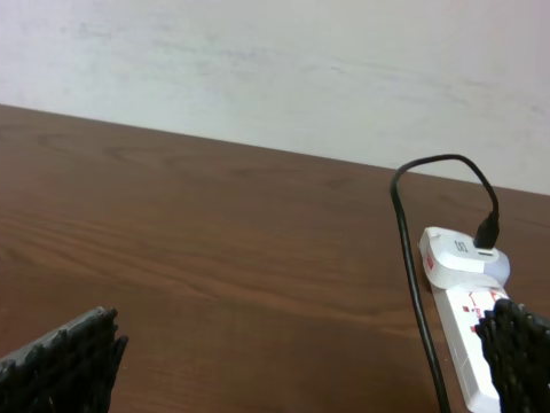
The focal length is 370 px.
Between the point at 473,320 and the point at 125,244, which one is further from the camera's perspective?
the point at 125,244

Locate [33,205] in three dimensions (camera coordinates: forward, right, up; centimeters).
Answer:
(42.7, -27.0, 0.1)

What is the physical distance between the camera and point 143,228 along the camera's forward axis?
1.331ft

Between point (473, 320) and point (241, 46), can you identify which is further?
point (241, 46)

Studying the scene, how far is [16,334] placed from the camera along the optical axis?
0.283 m

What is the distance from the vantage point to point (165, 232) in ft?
1.328

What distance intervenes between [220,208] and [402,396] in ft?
0.927

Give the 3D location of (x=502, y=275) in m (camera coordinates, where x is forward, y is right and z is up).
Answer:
(0.322, 0.203, -0.062)

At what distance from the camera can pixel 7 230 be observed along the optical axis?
38.6 centimetres

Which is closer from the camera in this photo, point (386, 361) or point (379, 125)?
point (386, 361)

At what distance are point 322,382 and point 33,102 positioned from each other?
0.665 metres

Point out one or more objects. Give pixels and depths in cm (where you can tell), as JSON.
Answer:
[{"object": "socket", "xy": [461, 304], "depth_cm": 31.2}, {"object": "black cord", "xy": [409, 264]}]

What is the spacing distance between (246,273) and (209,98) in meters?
0.345

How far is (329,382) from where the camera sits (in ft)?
0.877

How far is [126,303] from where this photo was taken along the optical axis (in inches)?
12.45

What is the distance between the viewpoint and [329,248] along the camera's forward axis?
1.327 feet

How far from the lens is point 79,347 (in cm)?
8.2

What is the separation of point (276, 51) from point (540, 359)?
54.5 cm
